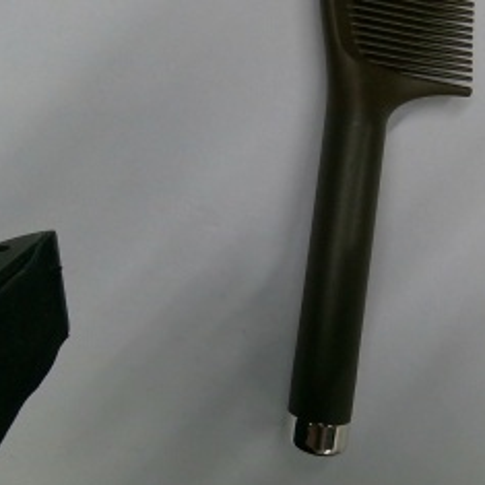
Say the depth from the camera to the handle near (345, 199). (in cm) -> 13.2 centimeters
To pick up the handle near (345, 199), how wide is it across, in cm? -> 1.7 centimeters
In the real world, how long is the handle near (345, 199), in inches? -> 3.6 inches
